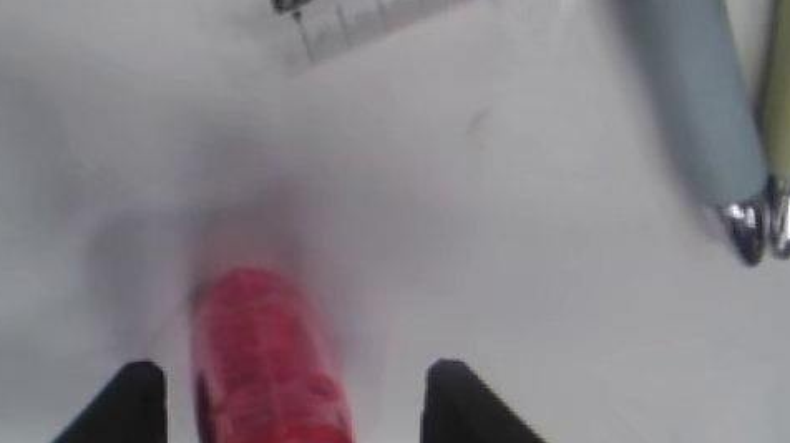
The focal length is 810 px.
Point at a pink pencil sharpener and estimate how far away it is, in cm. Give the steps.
Position in the image: (271, 415)
Opposite edges: (200, 436), (347, 403)
Apparent span = √((347 − 200)² + (436 − 403)²) = 151 px
True span ≈ 2.0 cm
Depth = focal length × true span ÷ apparent span = 810 × 2.0 ÷ 151 = 10.7 cm
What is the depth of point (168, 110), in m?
0.110
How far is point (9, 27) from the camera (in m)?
0.102
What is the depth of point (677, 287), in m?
0.141
